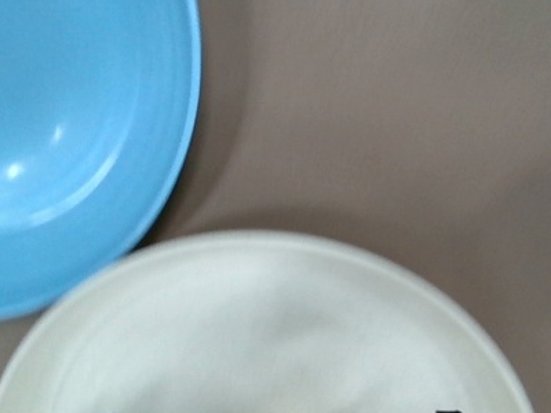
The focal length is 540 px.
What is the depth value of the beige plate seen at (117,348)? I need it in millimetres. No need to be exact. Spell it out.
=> two hundred twenty-six millimetres
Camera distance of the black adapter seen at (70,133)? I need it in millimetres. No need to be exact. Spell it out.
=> not in frame
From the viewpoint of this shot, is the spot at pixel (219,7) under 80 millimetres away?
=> no
